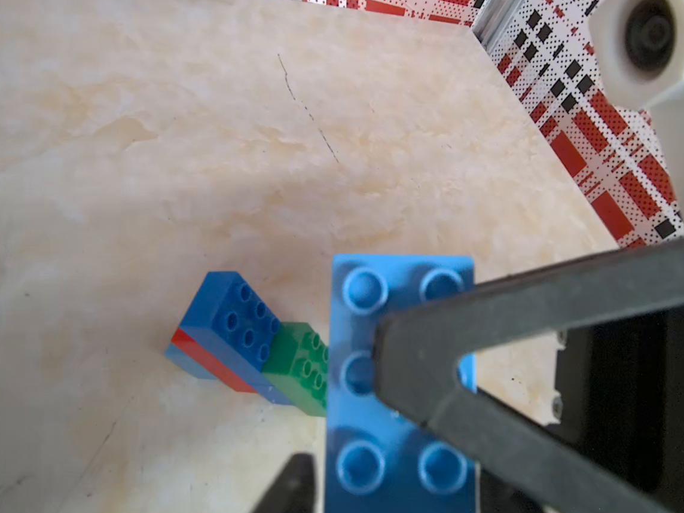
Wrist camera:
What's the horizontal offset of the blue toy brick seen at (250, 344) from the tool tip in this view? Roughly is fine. 8 cm to the left or so.
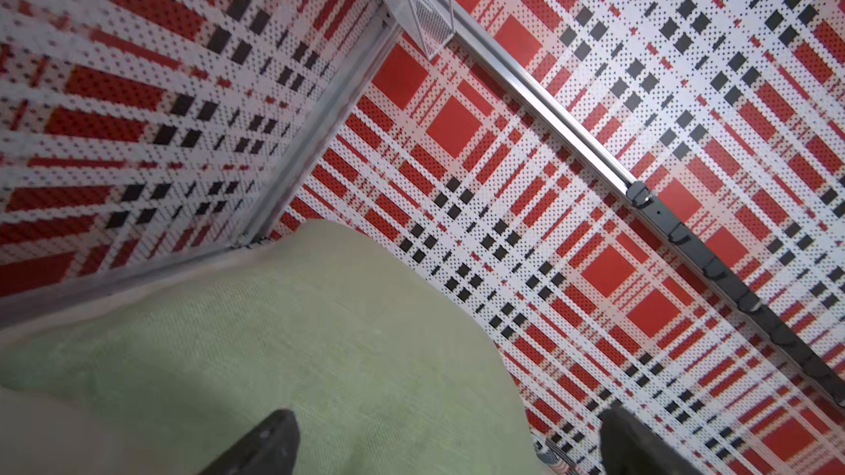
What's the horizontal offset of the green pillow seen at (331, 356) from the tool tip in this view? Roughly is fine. 9 cm to the left or so.
